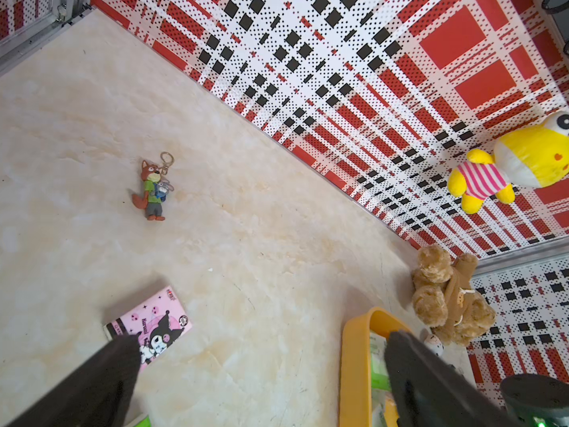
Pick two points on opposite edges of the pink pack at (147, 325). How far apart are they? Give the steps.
Real size ≈ 5.2 cm
Opposite edges: (136, 306), (163, 351)
Apparent size = √((163 − 136)² + (351 − 306)²) = 52 px
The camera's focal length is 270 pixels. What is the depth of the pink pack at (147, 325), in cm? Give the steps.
Distance from the camera = focal length × real size / apparent size = 270 × 5.2 / 52 = 27.0 cm
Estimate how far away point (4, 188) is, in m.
0.278
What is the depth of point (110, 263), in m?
0.308
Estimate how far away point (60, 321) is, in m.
0.261
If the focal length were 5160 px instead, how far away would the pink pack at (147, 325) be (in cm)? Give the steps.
Distance from the camera = focal length × real size / apparent size = 5160 × 5.2 / 52 = 516.0 cm
